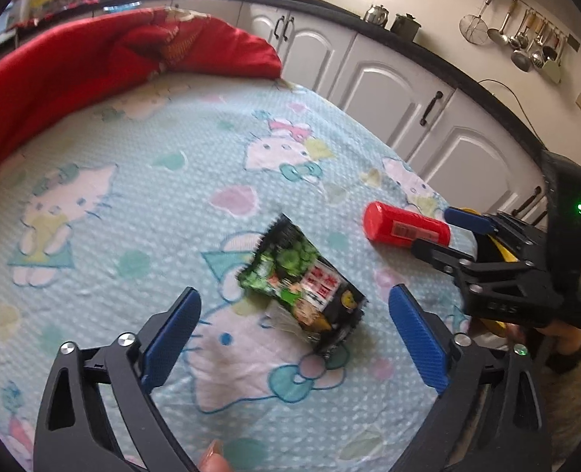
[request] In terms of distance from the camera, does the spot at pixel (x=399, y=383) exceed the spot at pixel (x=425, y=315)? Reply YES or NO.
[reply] YES
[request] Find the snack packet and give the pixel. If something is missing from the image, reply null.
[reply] (x=305, y=286)
